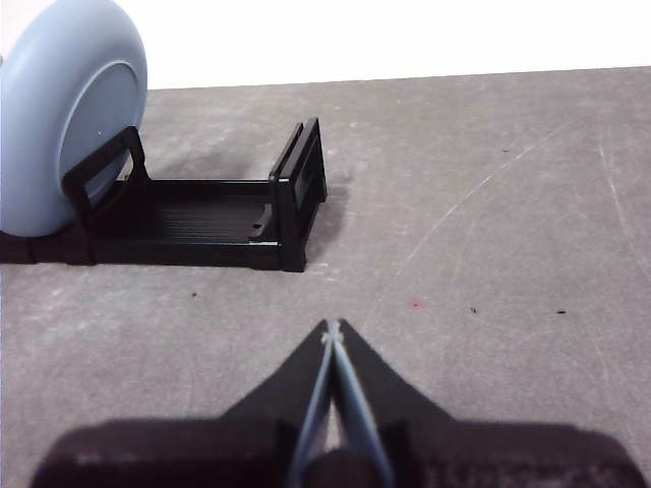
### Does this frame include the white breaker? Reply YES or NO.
NO.

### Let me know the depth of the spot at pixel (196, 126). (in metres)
0.64 m.

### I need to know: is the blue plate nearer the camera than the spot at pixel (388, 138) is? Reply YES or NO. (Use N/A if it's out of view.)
YES.

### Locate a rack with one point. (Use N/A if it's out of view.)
(194, 218)

